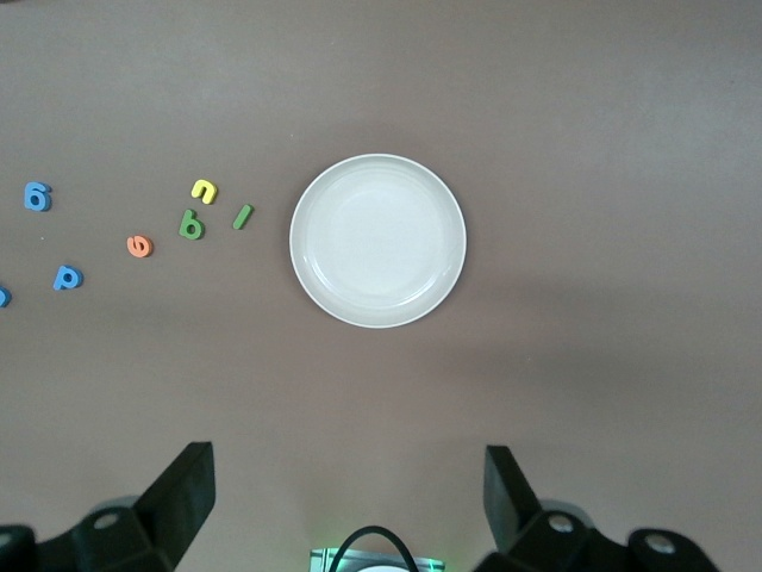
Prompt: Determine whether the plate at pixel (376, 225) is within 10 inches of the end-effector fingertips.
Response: Nope

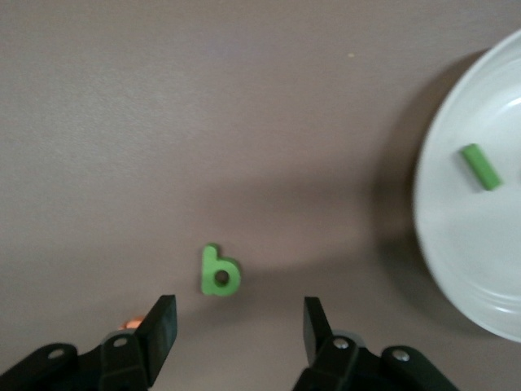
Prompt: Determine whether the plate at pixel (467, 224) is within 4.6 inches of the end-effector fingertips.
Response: Nope

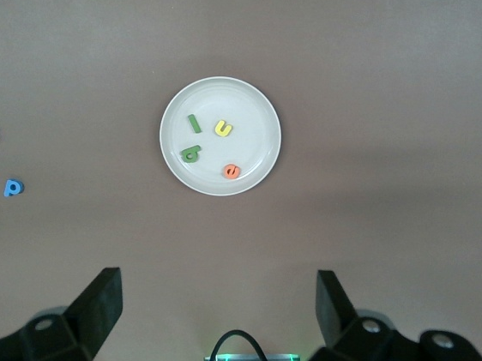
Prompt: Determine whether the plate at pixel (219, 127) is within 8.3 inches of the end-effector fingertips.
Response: Nope

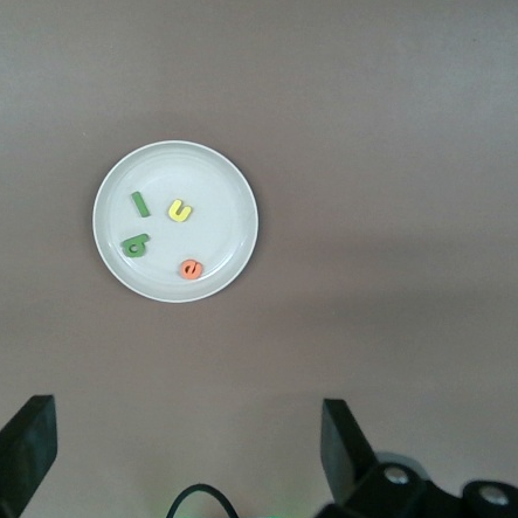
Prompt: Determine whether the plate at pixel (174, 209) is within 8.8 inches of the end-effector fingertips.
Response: Nope

